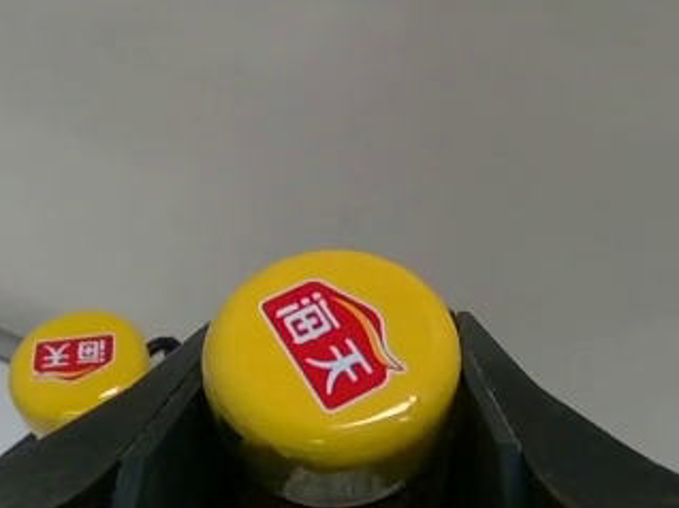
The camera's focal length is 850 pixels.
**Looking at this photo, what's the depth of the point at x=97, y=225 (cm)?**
48.9cm

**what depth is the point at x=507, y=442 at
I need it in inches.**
3.4in

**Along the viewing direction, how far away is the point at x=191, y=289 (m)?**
0.499m

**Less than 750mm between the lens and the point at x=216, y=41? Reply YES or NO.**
YES

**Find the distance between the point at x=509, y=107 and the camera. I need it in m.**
0.322m

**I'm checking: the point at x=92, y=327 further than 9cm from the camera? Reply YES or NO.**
YES

